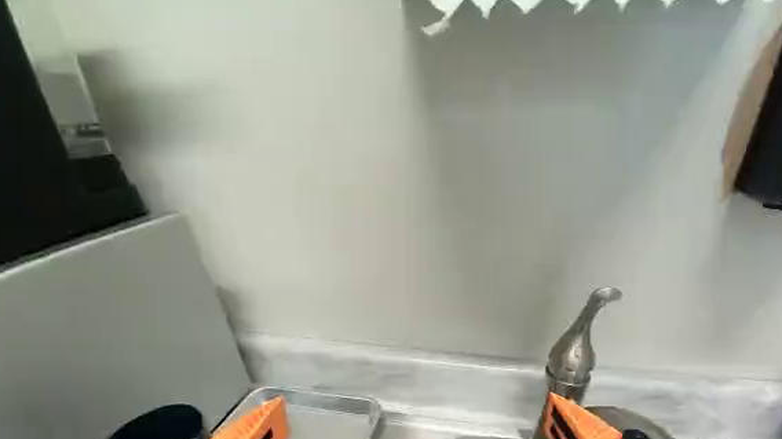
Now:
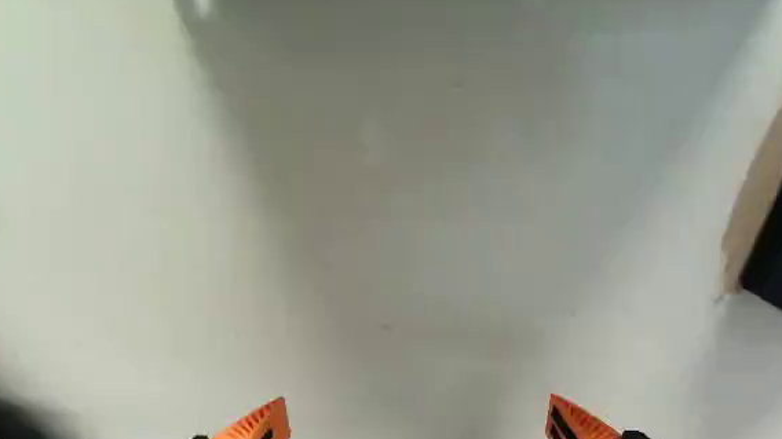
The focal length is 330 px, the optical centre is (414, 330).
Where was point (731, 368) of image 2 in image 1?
[732, 255]
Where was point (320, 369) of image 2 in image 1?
[438, 255]
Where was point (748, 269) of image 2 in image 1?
[739, 175]
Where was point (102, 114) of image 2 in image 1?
[344, 73]
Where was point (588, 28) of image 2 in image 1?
[637, 25]
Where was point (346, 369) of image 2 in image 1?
[456, 255]
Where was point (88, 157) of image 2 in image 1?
[327, 100]
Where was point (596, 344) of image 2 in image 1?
[635, 234]
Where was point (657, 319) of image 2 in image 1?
[678, 215]
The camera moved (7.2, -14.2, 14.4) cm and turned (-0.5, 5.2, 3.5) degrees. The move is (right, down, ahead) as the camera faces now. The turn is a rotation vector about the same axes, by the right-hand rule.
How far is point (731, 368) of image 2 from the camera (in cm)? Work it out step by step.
Same point in image 1: (732, 255)
Lens distortion: small
With the camera's turn undone = (732, 255) rotated by (0.5, -5.2, -3.5) degrees = (675, 241)
Parallax in y = 241 - 368 = -127 px
Pixels from centre = 241 - 330 = -89 px
Depth = (focal length · move down - pixels from centre · move ahead) / parallax = (330 · (-14.2) - (-89) · 14.4) / (-127) = (-4686 - (-1281.6)) / (-127) = -3404.4 / (-127) = 26.8 cm
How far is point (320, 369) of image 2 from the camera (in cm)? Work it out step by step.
Same point in image 1: (438, 255)
Lens distortion: small
With the camera's turn undone = (438, 255) rotated by (0.5, -5.2, -3.5) degrees = (403, 252)
Parallax in y = 252 - 369 = -117 px
Pixels from centre = 252 - 330 = -78 px
Depth = (focal length · move down - pixels from centre · move ahead) / parallax = (330 · (-14.2) - (-78) · 14.4) / (-117) = (-4686 - (-1123.2)) / (-117) = -3562.8 / (-117) = 30.5 cm
